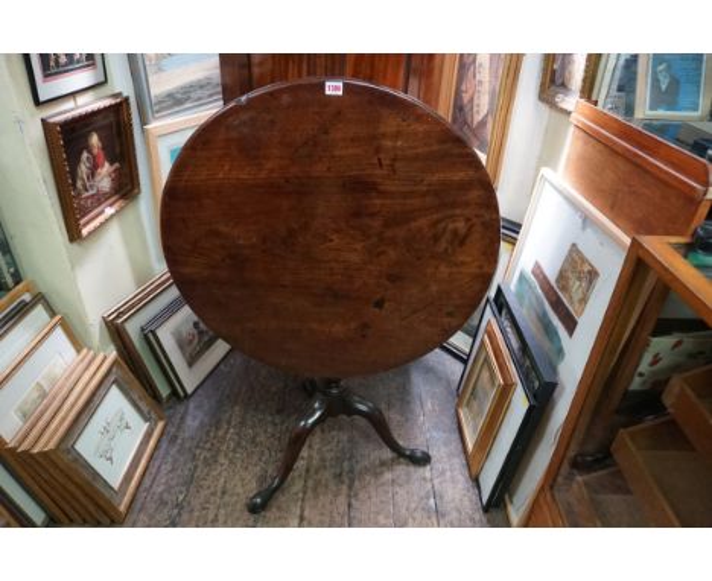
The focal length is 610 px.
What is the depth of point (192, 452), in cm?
219.2
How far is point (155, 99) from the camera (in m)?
2.13
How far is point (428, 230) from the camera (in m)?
1.48
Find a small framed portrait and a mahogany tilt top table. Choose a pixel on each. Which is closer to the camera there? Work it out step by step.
Small framed portrait: at (93, 161), depth: about 193.5 cm
Mahogany tilt top table: at (329, 238), depth: about 148.8 cm
Compare the depths: 148.8 < 193.5
Closer: mahogany tilt top table
